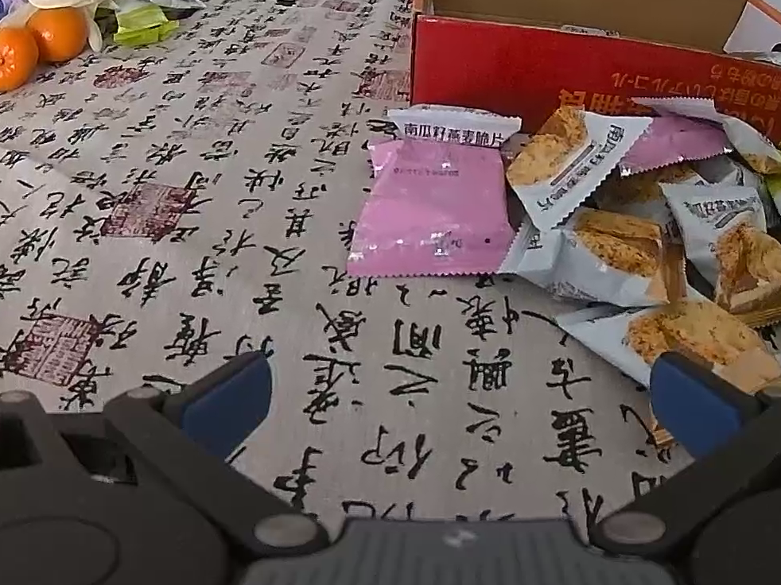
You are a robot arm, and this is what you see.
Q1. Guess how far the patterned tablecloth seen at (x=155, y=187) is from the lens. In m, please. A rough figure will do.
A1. 0.28 metres

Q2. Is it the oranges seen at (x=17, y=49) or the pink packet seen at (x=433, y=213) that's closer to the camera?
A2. the pink packet

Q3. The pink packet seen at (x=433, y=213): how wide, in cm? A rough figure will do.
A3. 6 centimetres

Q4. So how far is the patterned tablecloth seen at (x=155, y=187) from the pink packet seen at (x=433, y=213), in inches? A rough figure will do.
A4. 6 inches

